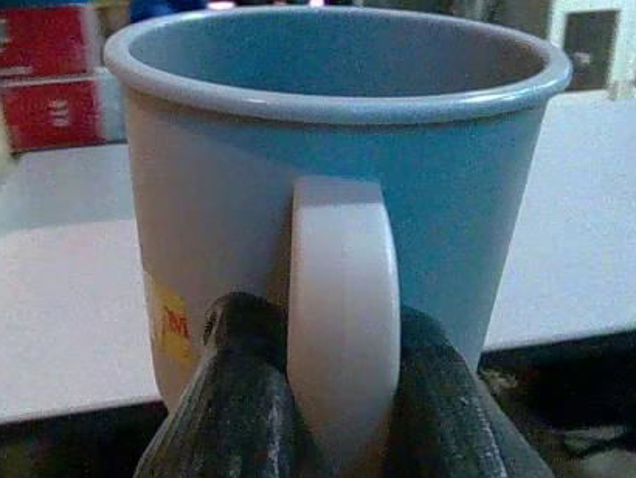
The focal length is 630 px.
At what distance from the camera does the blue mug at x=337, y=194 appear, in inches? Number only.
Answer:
3.3
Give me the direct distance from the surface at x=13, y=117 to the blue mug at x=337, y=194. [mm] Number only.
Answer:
967
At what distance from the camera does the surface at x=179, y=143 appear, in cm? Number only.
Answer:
9.5
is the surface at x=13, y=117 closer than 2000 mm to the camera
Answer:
Yes.
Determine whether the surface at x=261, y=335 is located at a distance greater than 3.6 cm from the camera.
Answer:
Yes.
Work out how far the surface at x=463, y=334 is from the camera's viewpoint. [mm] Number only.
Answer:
121
